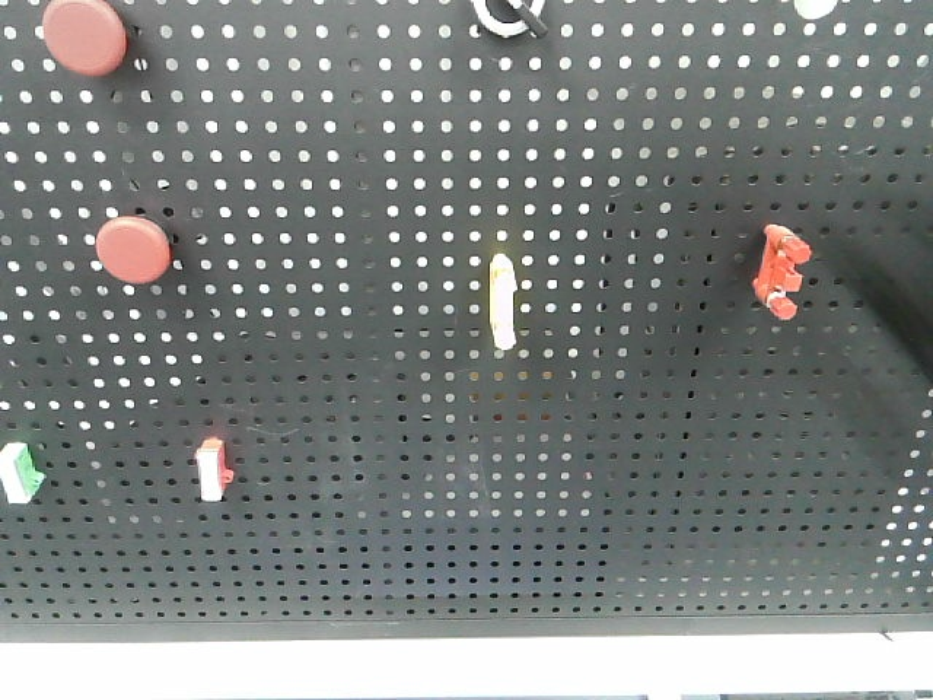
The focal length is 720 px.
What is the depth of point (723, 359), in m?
0.464
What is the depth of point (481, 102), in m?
0.388
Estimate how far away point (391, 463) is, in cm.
49.1
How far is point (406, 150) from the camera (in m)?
0.397
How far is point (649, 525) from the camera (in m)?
0.517
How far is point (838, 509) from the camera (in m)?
0.513
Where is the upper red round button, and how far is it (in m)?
(88, 38), 0.348 m
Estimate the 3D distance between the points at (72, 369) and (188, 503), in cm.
12.1
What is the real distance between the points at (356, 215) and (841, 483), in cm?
38.0
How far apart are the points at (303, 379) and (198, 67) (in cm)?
19.1
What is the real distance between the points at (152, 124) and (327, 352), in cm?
16.1
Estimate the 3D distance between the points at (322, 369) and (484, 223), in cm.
13.9
